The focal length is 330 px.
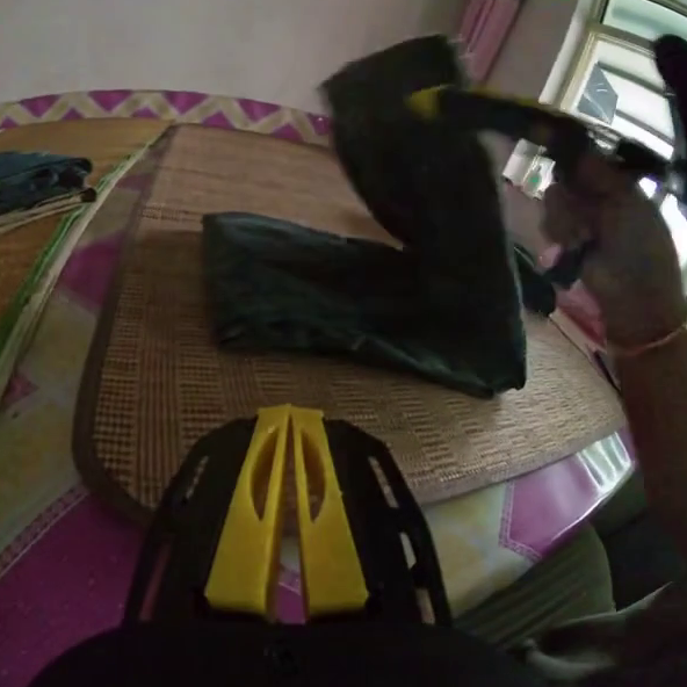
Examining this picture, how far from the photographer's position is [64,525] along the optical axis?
0.138m

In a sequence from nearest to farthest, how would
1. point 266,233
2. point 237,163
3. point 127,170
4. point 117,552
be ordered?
point 117,552
point 266,233
point 127,170
point 237,163

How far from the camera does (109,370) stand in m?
0.232

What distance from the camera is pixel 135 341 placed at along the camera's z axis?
267 millimetres

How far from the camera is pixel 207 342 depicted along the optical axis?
30.0 cm

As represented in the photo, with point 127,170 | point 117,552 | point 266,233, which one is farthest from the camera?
point 127,170

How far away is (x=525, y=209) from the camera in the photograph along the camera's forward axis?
163.1 centimetres

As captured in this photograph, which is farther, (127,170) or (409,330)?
(127,170)

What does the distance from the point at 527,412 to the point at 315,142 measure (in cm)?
215.7

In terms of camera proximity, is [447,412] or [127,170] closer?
[447,412]

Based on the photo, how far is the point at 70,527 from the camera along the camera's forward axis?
0.139 metres

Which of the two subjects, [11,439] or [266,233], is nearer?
[11,439]

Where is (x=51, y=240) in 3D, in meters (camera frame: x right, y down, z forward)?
(-0.379, -0.160, 0.320)

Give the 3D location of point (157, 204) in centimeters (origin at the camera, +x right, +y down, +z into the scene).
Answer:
(-32.0, -26.3, 50.6)

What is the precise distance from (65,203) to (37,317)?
10.64 inches

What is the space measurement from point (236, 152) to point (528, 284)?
3.451 feet

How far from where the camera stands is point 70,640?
3.47 inches

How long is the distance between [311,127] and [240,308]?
6.931 feet

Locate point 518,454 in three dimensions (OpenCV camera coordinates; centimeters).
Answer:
(22.0, 12.6, 36.1)

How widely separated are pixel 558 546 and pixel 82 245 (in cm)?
73.9

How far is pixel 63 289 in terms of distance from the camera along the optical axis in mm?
296

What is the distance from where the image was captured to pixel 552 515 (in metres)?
0.318

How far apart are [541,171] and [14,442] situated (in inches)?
88.95
